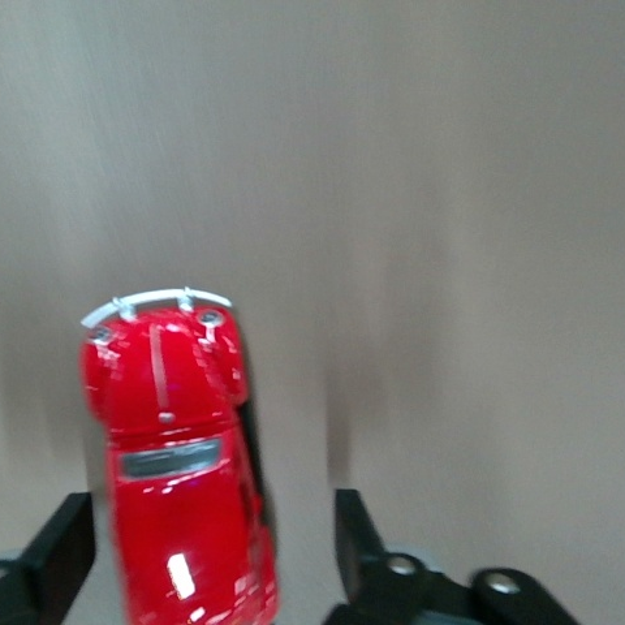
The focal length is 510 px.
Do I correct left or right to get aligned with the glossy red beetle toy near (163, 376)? Left
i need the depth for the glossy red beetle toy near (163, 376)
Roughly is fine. Approx. 14 cm
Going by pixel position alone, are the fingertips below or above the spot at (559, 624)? Above
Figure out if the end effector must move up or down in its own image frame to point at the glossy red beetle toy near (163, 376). Up
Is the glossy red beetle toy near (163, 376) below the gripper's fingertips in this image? No
